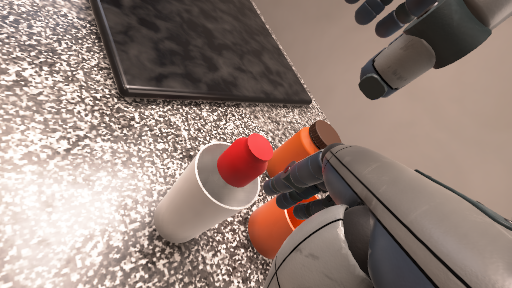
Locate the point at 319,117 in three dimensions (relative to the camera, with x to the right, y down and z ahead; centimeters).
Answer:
(19.9, -8.3, 77.5)

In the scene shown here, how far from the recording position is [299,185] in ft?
0.521

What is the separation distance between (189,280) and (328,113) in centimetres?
97.3

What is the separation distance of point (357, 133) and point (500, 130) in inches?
16.96

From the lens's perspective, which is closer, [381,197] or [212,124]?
[381,197]

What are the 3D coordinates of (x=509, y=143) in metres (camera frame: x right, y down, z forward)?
(0.753, -0.001, 0.736)

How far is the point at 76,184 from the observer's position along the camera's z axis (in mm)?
292

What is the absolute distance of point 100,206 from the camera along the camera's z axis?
294 mm

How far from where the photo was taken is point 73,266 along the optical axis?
9.92 inches

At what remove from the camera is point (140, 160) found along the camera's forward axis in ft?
1.162

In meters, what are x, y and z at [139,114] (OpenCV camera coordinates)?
(-0.185, -0.047, 0.394)

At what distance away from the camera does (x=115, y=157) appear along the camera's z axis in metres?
0.335

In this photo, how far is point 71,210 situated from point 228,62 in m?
0.426

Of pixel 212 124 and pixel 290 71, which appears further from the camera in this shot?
pixel 290 71

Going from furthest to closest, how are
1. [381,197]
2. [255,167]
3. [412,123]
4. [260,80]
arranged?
[412,123], [260,80], [255,167], [381,197]

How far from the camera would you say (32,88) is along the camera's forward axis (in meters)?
0.320

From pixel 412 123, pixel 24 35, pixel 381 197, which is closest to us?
pixel 381 197

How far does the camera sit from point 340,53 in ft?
3.508

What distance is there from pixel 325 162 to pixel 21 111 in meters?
0.367

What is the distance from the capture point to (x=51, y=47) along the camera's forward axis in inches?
14.40

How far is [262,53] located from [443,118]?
2.146 feet

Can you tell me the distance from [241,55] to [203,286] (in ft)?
1.697

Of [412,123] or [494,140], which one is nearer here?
[494,140]
